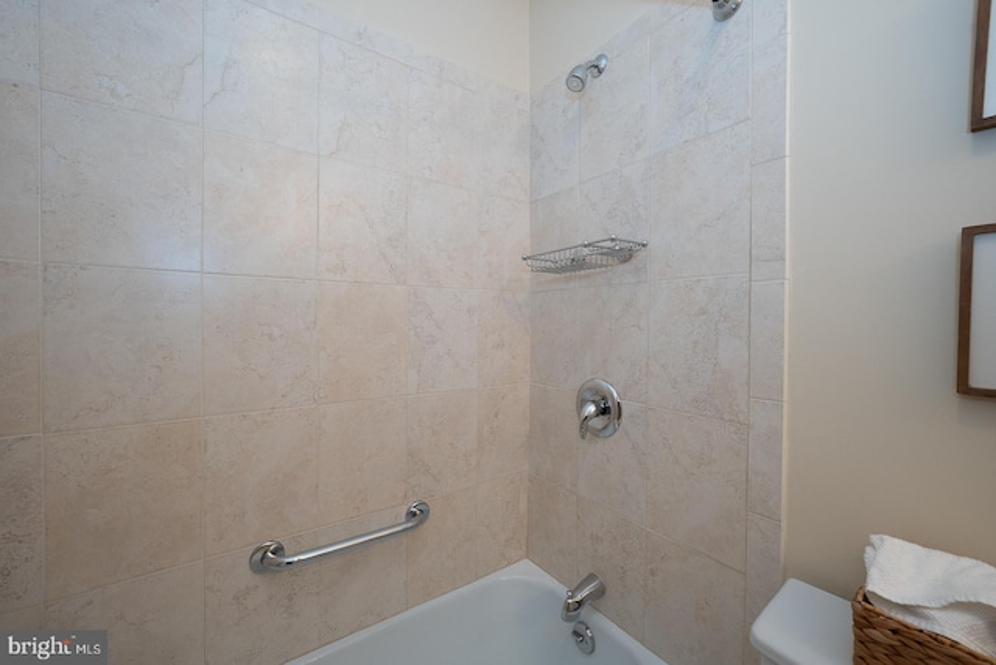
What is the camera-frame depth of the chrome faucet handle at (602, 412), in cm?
121.3
